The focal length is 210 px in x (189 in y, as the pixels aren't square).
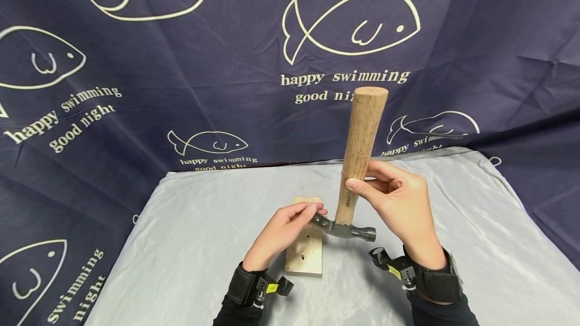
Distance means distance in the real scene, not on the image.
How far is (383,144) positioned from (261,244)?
456 millimetres

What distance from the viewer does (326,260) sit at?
19.07 inches

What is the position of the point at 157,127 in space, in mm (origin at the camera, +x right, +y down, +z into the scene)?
(-368, -107, 572)

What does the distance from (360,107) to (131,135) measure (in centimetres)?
63.9

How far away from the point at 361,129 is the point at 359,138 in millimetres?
14

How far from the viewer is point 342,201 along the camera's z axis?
0.353m

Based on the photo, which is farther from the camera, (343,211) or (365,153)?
(343,211)

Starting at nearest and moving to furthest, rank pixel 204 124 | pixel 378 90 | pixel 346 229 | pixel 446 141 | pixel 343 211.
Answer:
pixel 378 90, pixel 343 211, pixel 346 229, pixel 204 124, pixel 446 141

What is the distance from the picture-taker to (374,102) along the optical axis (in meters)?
0.220

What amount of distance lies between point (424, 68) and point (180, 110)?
54.4cm

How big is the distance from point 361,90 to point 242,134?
416 millimetres

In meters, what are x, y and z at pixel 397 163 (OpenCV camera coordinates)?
(0.331, 0.004, 0.667)

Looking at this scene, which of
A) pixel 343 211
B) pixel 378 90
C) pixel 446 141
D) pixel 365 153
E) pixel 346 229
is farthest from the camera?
pixel 446 141

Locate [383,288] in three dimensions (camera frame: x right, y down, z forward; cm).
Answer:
(18.7, 29.0, 44.0)

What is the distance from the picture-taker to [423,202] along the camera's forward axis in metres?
0.262

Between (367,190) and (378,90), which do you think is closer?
(378,90)

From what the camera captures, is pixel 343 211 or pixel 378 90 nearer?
pixel 378 90

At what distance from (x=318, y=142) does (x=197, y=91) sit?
328 mm

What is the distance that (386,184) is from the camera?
1.046 ft

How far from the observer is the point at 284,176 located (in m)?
0.676

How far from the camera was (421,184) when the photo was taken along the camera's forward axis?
0.870ft

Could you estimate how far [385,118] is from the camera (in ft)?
1.793

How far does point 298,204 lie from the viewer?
16.14 inches
